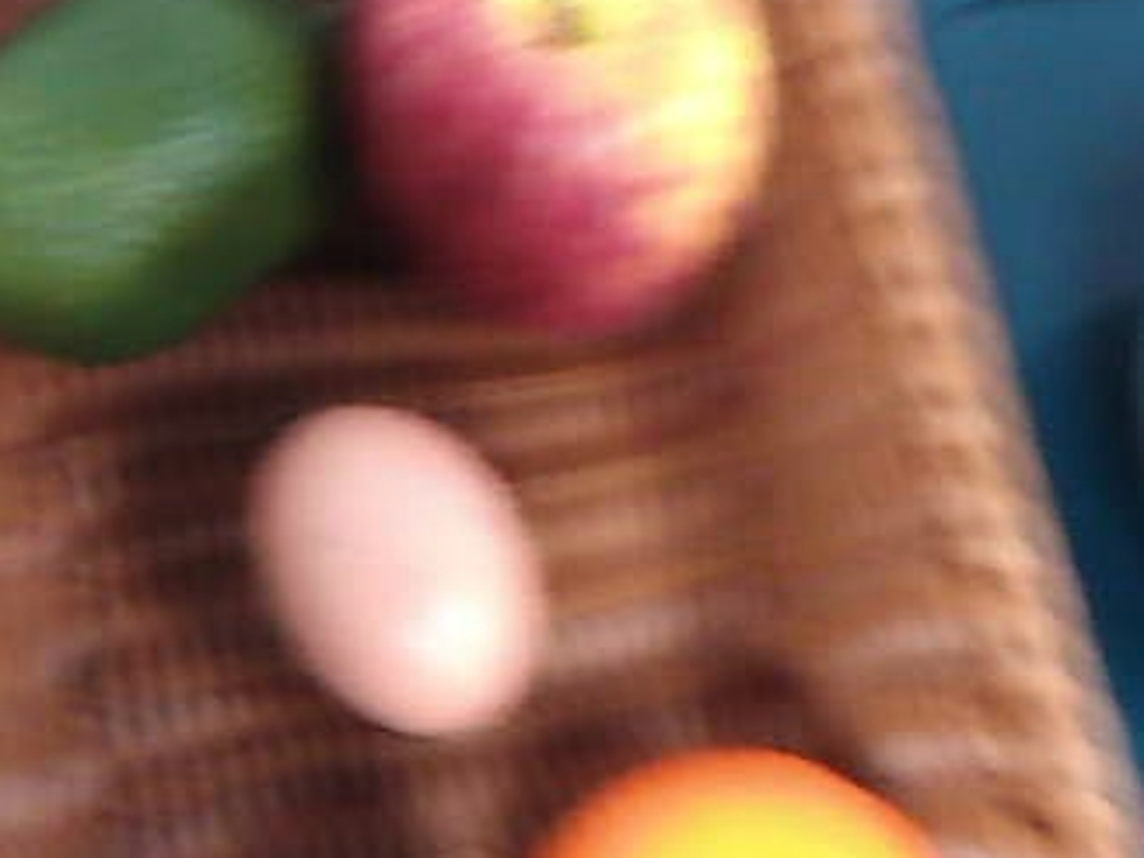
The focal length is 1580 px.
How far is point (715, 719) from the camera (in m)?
0.313
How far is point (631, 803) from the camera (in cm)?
25.8
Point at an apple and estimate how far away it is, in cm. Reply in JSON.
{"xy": [565, 89], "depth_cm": 25.6}
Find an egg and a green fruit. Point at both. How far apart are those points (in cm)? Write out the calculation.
Egg: pixel (400, 576), depth ≈ 26.5 cm
Green fruit: pixel (120, 166), depth ≈ 25.8 cm
Offset across the image ≈ 7.9 cm
Depth offset = 26.5 − 25.8 = 0.7 cm
Total distance = √(offset across the image² + depth offset²) = √(7.9² + 0.7²) = 7.9 cm
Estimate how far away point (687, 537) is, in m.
0.319
